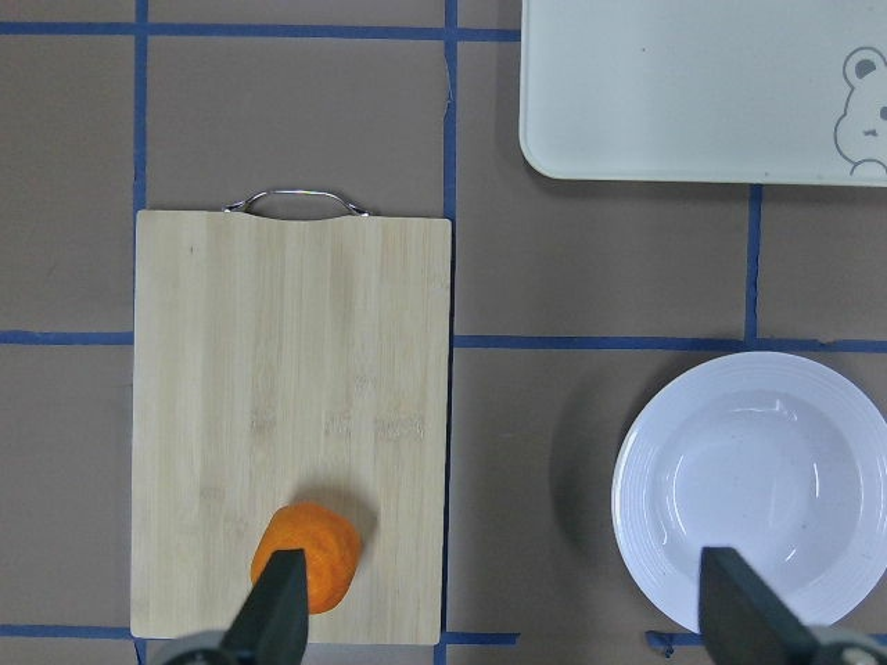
I want to know the distance between the gripper fingertips and the orange at (309,527).
32.6 centimeters
Which way is the white round plate at (756,456) from the fingertips, left or right, and how far?
23.2 centimeters to the right
